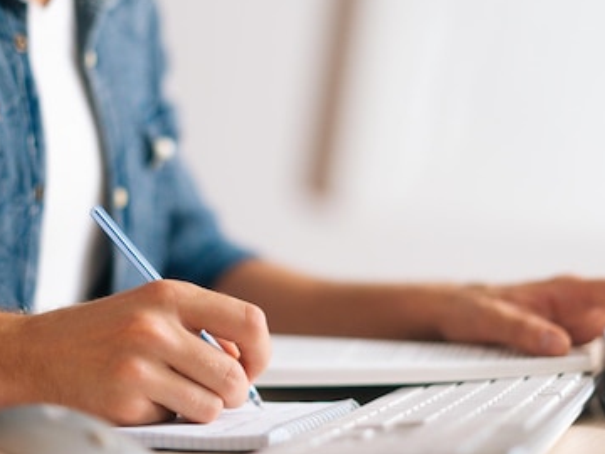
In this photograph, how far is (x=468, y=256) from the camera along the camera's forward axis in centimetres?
222

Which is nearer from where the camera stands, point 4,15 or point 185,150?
point 4,15

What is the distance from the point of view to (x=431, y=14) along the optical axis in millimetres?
2219

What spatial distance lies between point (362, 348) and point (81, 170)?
1.27 feet

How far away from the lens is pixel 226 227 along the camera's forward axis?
2241 millimetres

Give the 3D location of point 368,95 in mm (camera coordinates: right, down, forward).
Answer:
(116, -231, 2242)

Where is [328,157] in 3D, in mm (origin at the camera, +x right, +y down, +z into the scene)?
(46, -123, 2250)

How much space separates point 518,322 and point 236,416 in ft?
1.28

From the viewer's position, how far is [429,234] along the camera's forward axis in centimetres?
222

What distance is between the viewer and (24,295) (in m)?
1.23

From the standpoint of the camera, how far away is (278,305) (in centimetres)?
143

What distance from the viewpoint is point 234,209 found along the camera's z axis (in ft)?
7.40

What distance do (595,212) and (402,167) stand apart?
1.10ft

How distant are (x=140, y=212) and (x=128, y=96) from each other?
14cm

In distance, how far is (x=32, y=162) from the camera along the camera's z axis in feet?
4.00

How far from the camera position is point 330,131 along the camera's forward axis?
7.39ft

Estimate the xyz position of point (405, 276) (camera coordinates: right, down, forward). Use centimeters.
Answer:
(18, 9, 223)

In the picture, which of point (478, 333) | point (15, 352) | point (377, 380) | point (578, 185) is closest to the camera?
point (15, 352)

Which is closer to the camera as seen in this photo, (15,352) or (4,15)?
(15,352)

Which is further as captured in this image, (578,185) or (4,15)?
(578,185)

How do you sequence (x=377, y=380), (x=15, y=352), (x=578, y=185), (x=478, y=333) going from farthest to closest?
1. (x=578, y=185)
2. (x=478, y=333)
3. (x=377, y=380)
4. (x=15, y=352)

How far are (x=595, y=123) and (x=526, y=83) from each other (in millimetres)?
133

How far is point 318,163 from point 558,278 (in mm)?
1111
